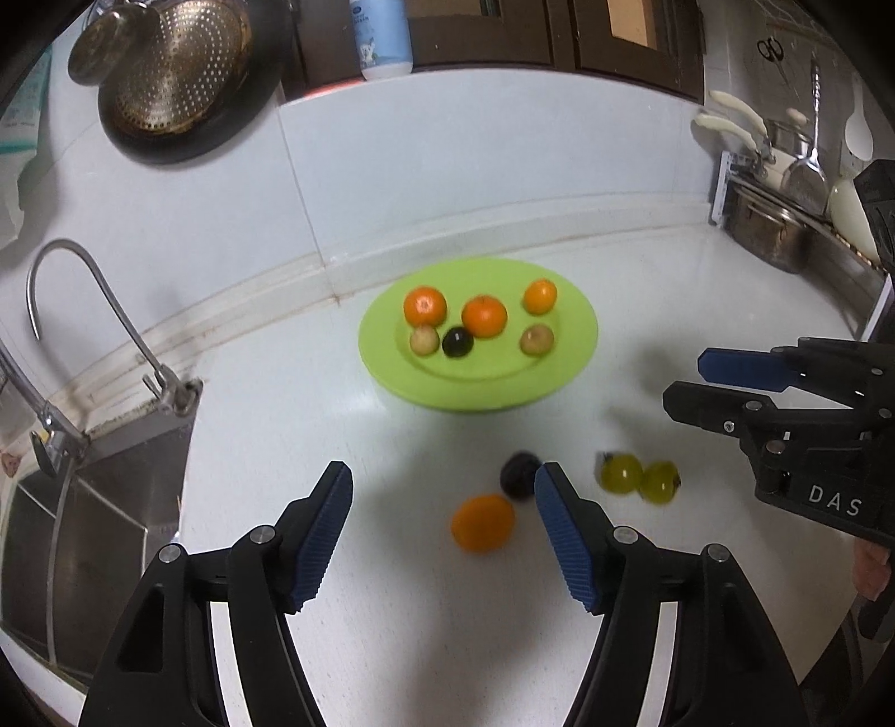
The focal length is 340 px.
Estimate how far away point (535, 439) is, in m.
0.233
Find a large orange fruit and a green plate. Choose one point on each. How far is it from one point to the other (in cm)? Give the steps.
Large orange fruit: at (483, 316), depth ≈ 28.7 cm
Green plate: at (495, 377), depth ≈ 26.9 cm
Offset in the image plane ≈ 5.2 cm
Depth offset = 28.7 − 26.9 = 1.8 cm
Distance = √(offset in the image plane² + depth offset²) = √(5.2² + 1.8²) = 5.5 cm
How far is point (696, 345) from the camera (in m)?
0.273
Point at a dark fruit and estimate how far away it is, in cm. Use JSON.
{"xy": [458, 339], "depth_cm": 27.9}
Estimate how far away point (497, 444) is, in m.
0.234
